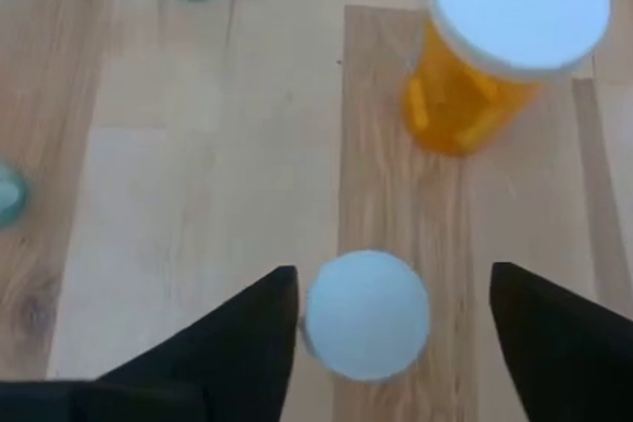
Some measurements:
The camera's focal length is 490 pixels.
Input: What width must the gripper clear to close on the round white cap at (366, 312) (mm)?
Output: 25
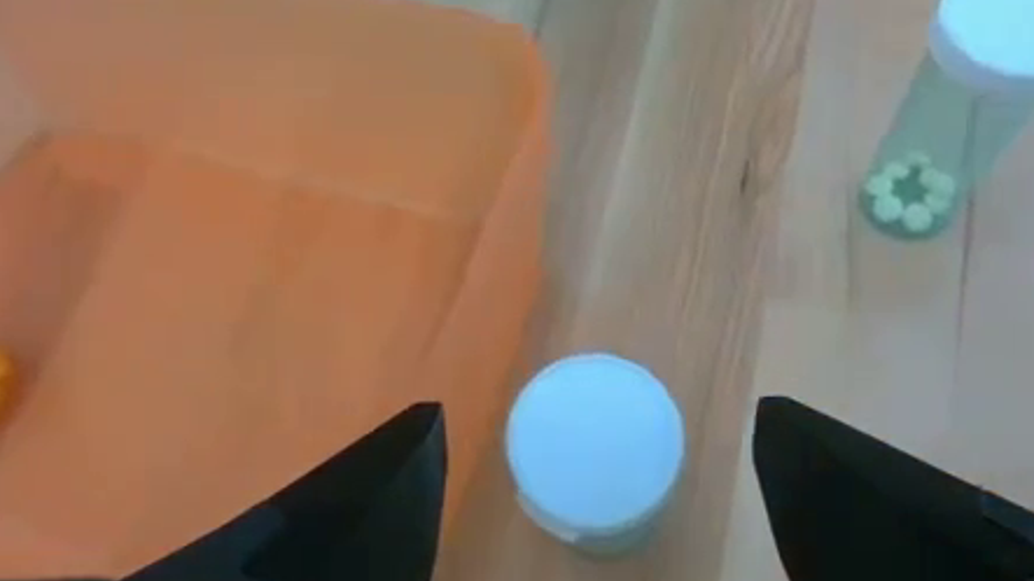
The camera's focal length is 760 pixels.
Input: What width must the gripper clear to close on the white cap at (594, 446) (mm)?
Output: 26
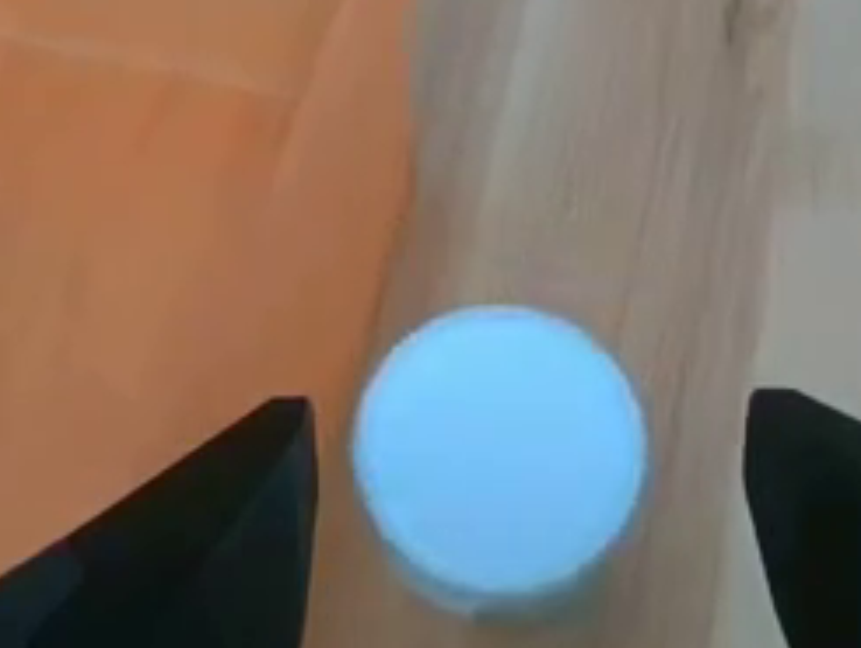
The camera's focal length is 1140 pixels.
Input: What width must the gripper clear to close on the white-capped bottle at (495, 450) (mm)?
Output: 26
